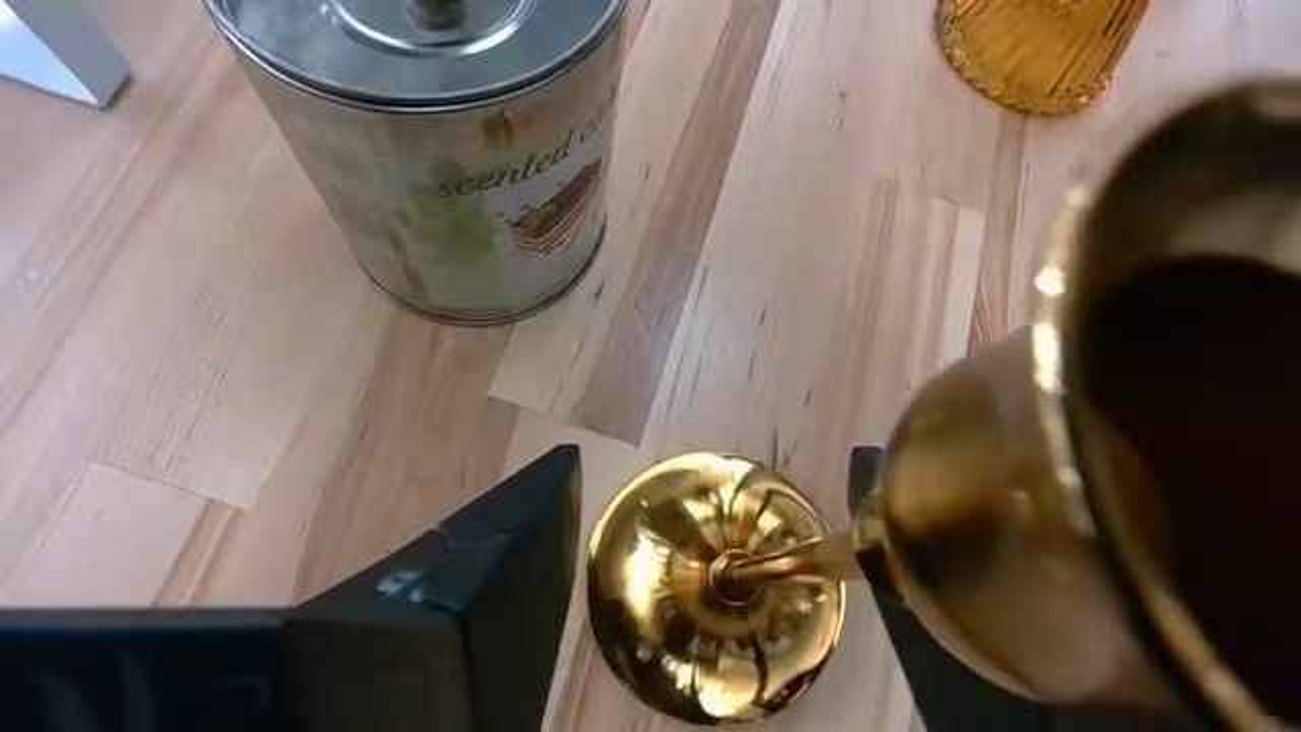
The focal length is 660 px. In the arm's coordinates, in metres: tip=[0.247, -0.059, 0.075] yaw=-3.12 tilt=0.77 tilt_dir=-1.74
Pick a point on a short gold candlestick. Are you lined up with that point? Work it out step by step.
Short gold candlestick: pixel (716, 586)
Going straight down, the gripper lands at: (646, 548)
Offset right in the image ≈ 0.018 m
Offset up in the image ≈ -0.009 m
Image right, in the arm's axes = (cos(yaw), sin(yaw)) = (cos(-3.12), sin(-3.12)) = (-1.000, -0.022)
Image up, in the arm's axes = (-sin(yaw), cos(yaw)) = (0.022, -1.000)
Move = offset right × image right + offset up × image up = 0.018 × (-1.000, -0.022) + (-0.009) × (0.022, -1.000) = (-0.018, 0.009) m
New position = tip + move = (0.247, -0.059) + (-0.018, 0.009) = (0.229, -0.050) m
Length of the move = √((-0.018)² + 0.009²) = 0.02012 m
Lined up (within 0.02 m)? 0.02012 ≥ 0.02, so no
